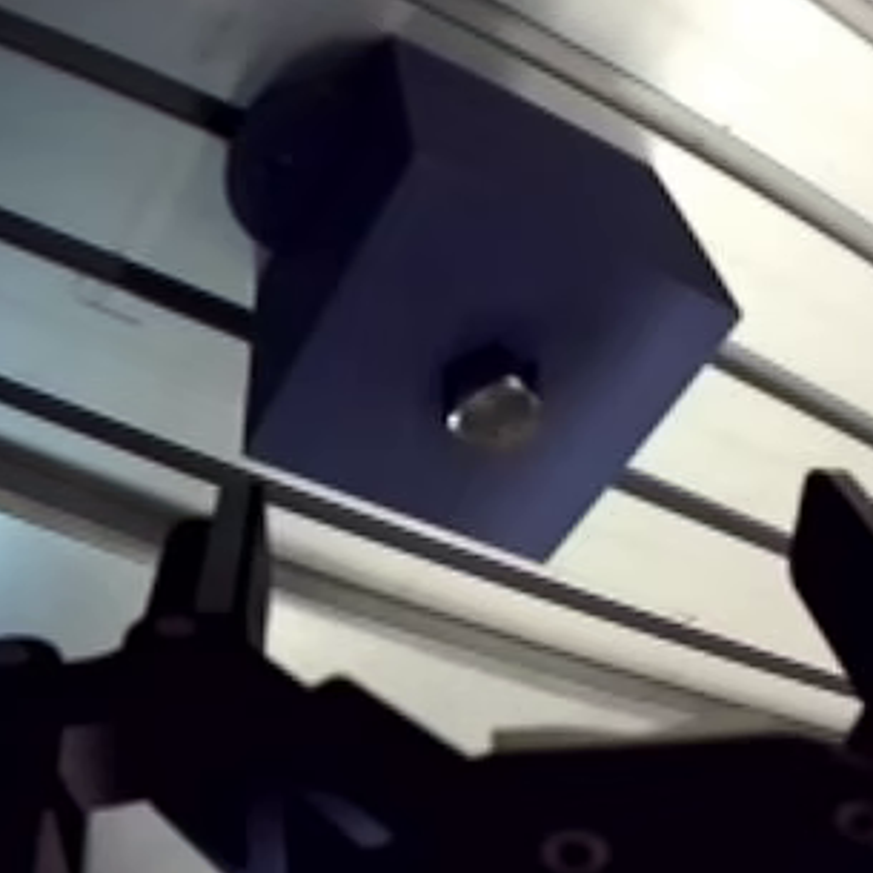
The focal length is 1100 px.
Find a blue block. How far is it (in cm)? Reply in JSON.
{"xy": [410, 259], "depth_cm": 19.8}
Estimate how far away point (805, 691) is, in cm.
39.0
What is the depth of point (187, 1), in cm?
23.8
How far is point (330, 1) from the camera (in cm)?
24.0
